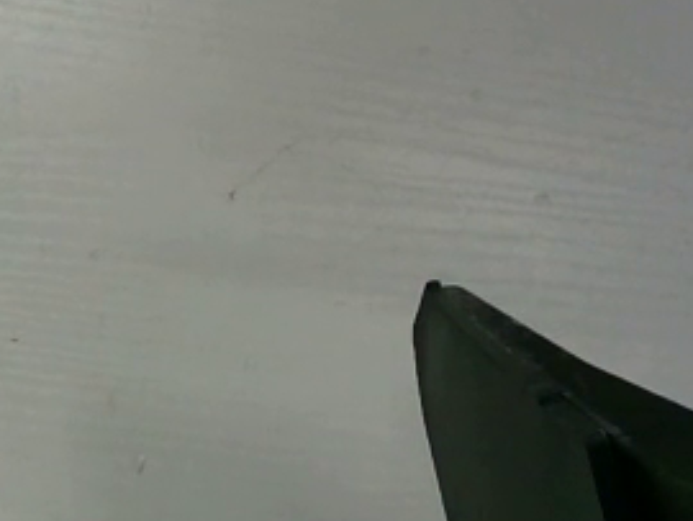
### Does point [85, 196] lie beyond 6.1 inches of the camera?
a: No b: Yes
b

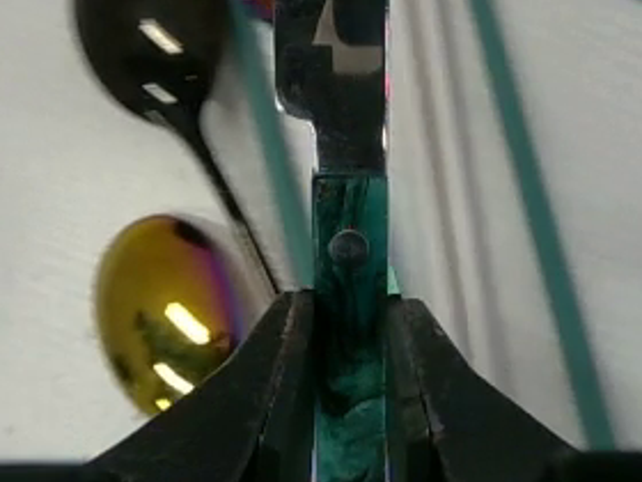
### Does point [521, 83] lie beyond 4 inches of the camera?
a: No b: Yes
b

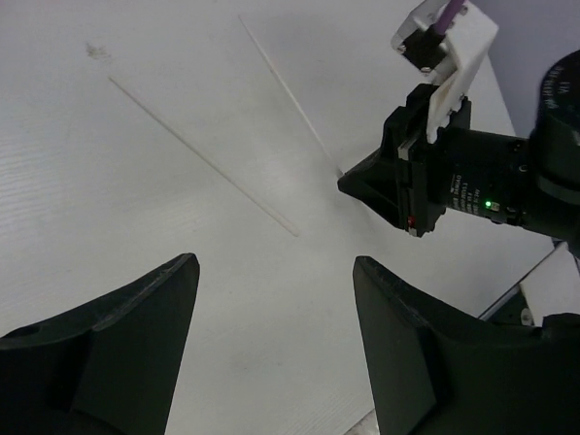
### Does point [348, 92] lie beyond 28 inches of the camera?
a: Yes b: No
b

